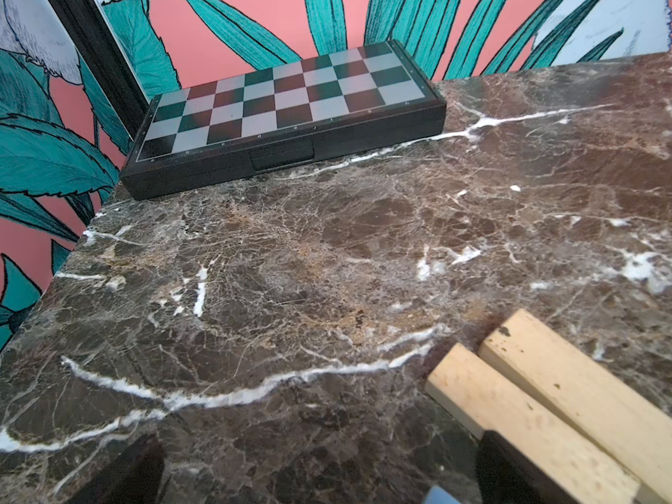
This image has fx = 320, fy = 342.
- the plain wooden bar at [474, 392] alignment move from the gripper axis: right 7 centimeters; down 2 centimeters
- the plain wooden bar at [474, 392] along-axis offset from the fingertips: 4 centimeters
